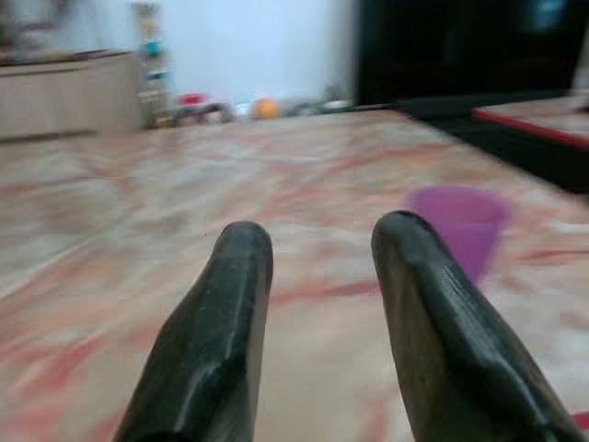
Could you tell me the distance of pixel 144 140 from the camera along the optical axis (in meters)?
0.86

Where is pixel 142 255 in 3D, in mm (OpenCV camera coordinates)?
(-163, 36, 396)

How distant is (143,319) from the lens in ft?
1.00

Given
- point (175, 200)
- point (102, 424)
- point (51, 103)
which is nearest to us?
point (102, 424)

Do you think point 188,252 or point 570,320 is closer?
point 570,320

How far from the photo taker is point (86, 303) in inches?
12.88

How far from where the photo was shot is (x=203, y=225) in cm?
44.9

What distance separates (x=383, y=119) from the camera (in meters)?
0.92

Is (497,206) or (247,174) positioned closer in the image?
(497,206)

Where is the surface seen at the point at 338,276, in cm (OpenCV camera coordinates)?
(3.8, 5.0, 34.2)

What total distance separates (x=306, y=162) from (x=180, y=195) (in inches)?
8.68

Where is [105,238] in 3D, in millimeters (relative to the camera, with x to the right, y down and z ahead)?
(-222, 20, 433)

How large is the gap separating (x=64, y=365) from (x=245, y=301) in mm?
269

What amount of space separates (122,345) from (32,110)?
3.091 feet

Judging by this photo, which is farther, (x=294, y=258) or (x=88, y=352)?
(x=294, y=258)

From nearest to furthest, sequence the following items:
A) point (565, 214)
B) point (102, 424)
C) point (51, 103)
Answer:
point (102, 424) → point (565, 214) → point (51, 103)

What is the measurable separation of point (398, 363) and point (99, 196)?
0.57m

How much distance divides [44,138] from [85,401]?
3.221 ft

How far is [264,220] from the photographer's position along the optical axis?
44.9cm

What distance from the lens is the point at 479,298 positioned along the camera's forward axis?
0.217 ft

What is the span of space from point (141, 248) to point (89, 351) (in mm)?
149

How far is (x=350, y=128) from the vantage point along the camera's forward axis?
862 millimetres

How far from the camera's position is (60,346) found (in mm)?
283
